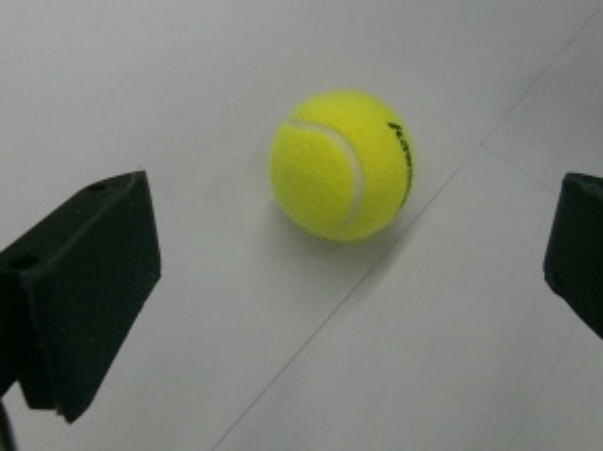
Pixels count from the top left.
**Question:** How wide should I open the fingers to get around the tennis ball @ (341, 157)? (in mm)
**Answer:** Just about 60 mm.

